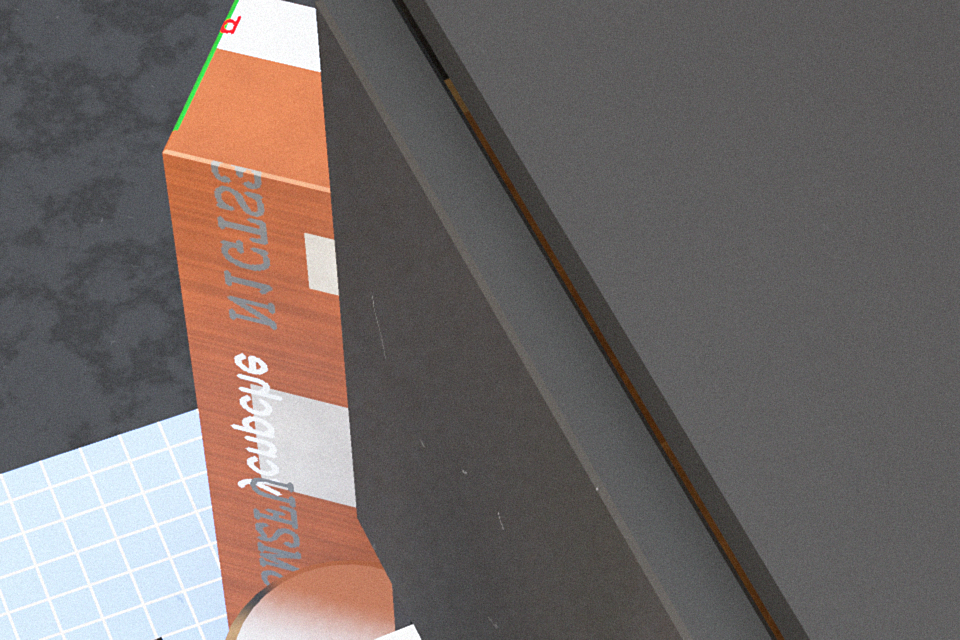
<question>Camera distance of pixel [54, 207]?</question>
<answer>The z-distance from the camera to pixel [54, 207] is 233.9 centimetres.</answer>
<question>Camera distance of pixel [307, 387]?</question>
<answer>The z-distance from the camera to pixel [307, 387] is 96.8 centimetres.</answer>
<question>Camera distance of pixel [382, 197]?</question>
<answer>The z-distance from the camera to pixel [382, 197] is 59.0 centimetres.</answer>
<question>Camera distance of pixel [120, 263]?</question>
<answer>The z-distance from the camera to pixel [120, 263] is 231.1 centimetres.</answer>
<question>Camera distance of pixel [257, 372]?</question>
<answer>The z-distance from the camera to pixel [257, 372] is 97.0 centimetres.</answer>
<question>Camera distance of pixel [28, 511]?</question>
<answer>The z-distance from the camera to pixel [28, 511] is 111.8 centimetres.</answer>
